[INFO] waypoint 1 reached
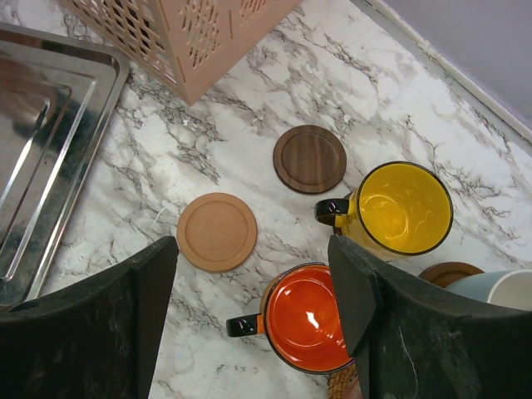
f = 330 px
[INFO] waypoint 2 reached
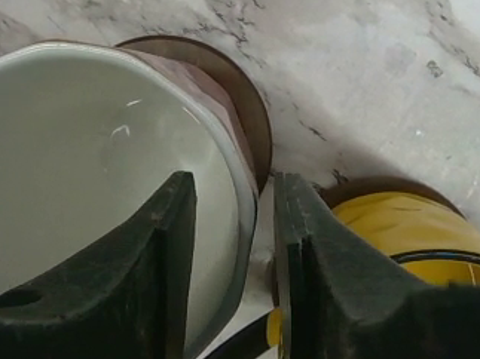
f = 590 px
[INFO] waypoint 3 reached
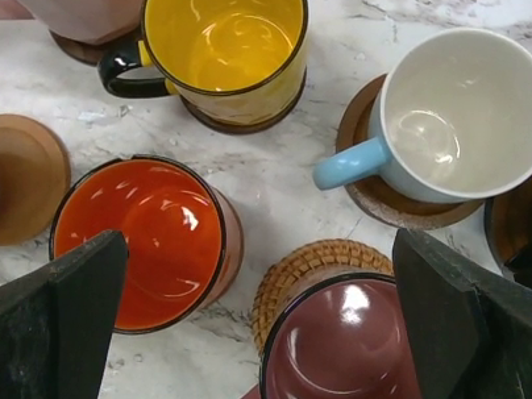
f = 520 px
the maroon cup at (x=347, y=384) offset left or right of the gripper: 4.6 centimeters to the right
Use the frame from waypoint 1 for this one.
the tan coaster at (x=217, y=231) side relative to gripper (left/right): left
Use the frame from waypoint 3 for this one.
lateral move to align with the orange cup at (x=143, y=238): 8.1 centimeters to the left
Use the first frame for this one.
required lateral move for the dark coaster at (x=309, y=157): right
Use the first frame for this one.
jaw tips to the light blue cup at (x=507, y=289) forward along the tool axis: 3.5 centimeters
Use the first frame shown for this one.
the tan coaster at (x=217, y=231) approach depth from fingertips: 12.9 centimeters
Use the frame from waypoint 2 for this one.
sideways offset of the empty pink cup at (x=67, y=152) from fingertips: 5.4 centimeters to the left
